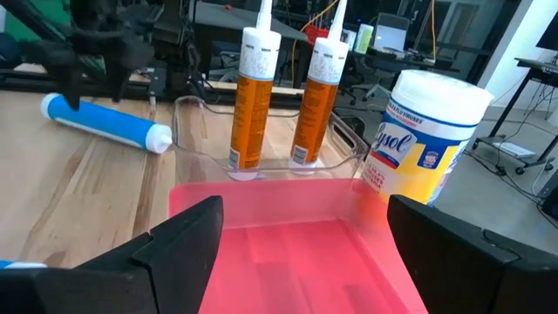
Need depth of the blue tube near (103, 121) from the camera. Give it in mm. Roughly is fine. Say it as you would aloud. -> four hundred forty-four millimetres
In the real world, how wide is the blue tube near (103, 121) in mm? Roughly is fine. Say it as you would aloud. -> forty-four millimetres
What length does the blue tube near (103, 121) have in mm? Roughly is fine. Say it as you would aloud. -> two hundred twenty-six millimetres
